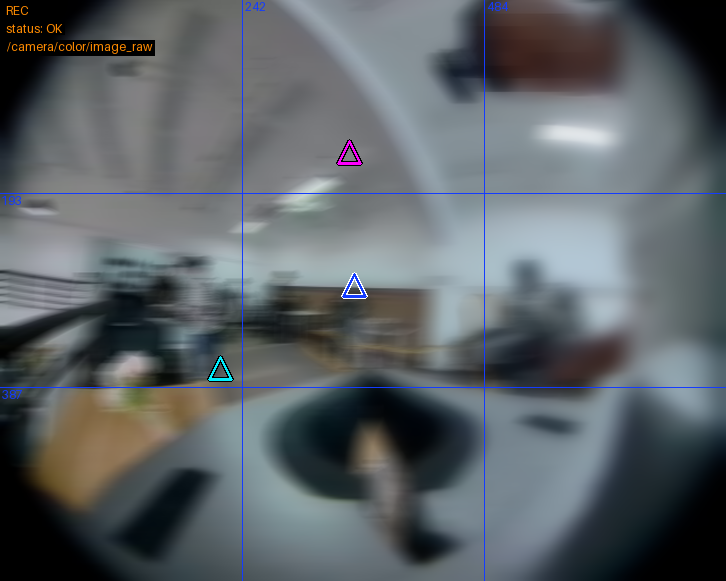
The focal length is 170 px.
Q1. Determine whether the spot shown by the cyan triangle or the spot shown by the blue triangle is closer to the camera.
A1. the spot shown by the cyan triangle

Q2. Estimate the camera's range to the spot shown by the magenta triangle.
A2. 2.24 meters

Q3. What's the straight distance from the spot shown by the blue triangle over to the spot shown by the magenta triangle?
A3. 2.59 meters

